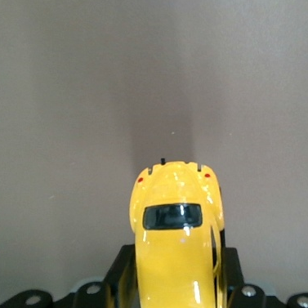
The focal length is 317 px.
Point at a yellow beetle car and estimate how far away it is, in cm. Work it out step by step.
Position in the image: (176, 251)
Endpoints: (135, 258), (221, 250)
Apparent span = √((221 - 135)² + (258 - 250)²) = 86 px
Real span ≈ 4.0 cm
Depth = focal length × real span / apparent span = 317 × 4.0 / 86 = 14.7 cm
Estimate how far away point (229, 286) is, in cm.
12.1
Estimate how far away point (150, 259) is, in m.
0.143
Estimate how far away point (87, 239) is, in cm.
25.9
